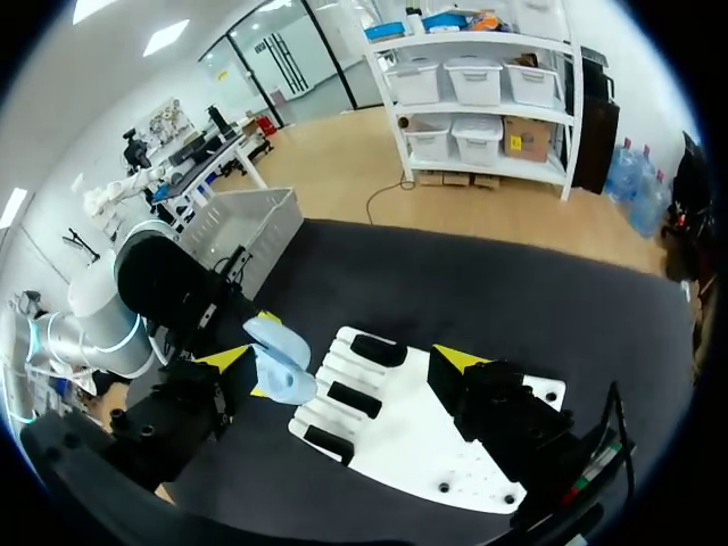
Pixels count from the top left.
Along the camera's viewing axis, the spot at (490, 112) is 36.4 inches out.
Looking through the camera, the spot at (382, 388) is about 9.6 inches away.
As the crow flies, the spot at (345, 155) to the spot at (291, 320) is 87.2 inches.
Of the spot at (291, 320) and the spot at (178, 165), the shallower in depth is the spot at (291, 320).
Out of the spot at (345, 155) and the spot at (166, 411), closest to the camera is the spot at (166, 411).
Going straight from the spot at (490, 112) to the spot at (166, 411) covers 57.9 inches.
